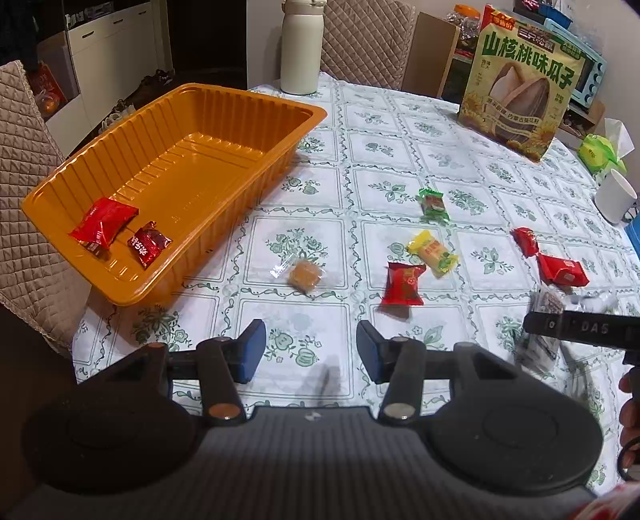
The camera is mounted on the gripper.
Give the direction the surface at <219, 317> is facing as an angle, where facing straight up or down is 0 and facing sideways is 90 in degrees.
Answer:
0 degrees.
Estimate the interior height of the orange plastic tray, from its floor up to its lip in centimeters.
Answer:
6.6 centimetres.
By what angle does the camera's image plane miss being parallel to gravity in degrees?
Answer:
53 degrees.
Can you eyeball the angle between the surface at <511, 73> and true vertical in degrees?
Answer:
3 degrees.
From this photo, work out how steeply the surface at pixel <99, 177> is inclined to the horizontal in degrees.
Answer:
76 degrees.
